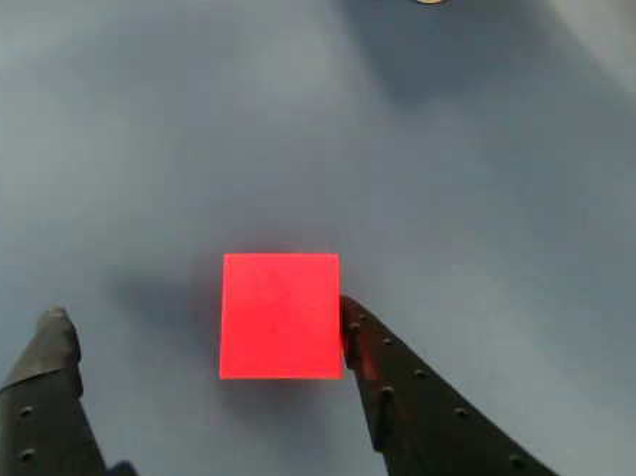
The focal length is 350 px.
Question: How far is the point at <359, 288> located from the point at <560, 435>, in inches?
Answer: 3.8 in.

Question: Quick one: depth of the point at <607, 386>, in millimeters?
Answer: 171 mm.

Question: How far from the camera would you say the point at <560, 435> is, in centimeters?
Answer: 16.6 cm.

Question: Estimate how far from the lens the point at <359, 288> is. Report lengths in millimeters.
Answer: 161 mm.

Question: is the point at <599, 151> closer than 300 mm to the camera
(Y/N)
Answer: Y.

